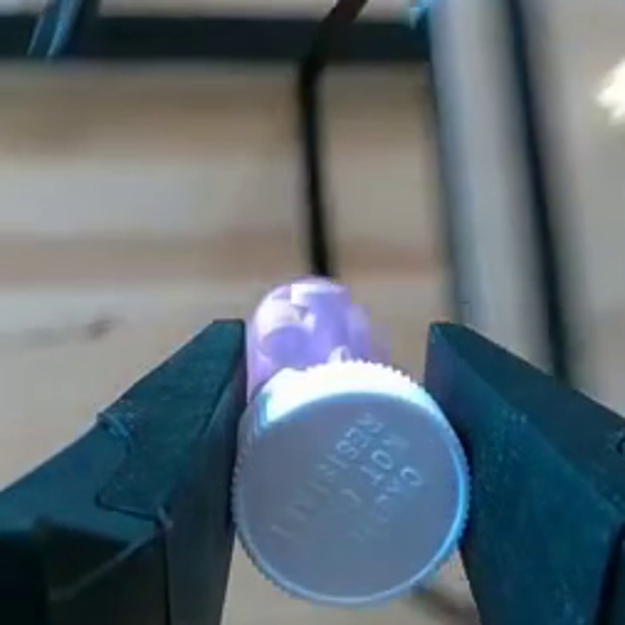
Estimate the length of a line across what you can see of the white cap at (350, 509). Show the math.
True size ≈ 2.6 cm
Edges: (350, 361), (350, 604)
Apparent size = 604 − 361 = 243 px
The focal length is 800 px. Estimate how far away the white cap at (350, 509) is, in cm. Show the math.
Depth = focal length × true size / apparent size = 800 × 2.6 / 243 = 8.6 cm
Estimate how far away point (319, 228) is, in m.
0.35
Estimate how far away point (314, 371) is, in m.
0.09
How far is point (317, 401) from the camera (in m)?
0.08
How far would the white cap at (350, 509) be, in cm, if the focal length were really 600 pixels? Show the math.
Depth = focal length × true size / apparent size = 600 × 2.6 / 243 = 6.4 cm
